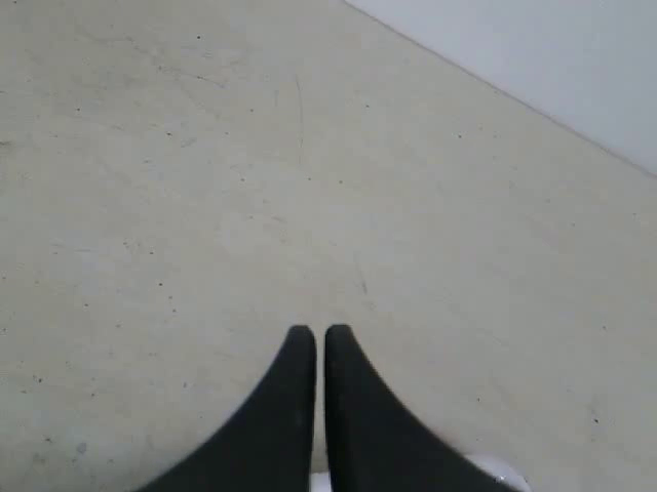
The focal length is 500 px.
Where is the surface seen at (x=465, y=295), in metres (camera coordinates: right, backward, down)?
(0.087, -0.320, 0.045)

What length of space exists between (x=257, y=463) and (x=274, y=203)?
0.249 meters

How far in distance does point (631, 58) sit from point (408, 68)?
0.154 metres

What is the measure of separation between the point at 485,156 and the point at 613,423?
7.64 inches

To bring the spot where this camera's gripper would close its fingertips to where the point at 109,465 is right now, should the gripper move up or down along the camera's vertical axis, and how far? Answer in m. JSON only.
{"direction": "down", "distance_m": 0.075}

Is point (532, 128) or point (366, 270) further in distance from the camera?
point (532, 128)

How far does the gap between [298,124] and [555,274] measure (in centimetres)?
20.4

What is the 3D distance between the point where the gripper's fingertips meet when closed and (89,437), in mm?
163

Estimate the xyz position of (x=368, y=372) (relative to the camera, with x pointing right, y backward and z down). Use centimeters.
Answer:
(0.8, -9.3, 2.7)

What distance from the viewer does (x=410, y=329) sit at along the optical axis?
11.74 inches

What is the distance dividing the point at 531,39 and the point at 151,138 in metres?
0.274

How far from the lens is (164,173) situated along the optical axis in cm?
29.6

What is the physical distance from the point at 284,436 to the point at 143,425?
19.2 centimetres

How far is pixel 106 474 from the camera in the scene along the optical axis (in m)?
0.223

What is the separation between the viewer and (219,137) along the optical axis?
1.041 feet

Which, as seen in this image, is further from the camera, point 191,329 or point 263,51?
point 263,51

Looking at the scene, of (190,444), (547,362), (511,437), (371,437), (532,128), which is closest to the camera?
(371,437)

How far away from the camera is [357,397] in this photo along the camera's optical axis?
84 millimetres

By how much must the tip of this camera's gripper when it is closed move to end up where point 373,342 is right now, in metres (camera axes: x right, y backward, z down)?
(0.027, -0.167, 0.036)

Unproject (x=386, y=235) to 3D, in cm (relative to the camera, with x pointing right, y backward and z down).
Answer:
(3.8, -32.2, 0.7)

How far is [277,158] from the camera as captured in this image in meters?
0.324

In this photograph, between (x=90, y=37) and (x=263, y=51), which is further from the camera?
(x=263, y=51)

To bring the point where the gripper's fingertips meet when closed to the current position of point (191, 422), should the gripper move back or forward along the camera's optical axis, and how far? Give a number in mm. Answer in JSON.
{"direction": "forward", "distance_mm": 122}

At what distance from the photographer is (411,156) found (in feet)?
1.175

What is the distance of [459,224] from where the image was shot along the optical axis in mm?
344

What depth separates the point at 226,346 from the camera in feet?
0.860

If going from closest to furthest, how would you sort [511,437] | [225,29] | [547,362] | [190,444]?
[190,444] → [511,437] → [547,362] → [225,29]
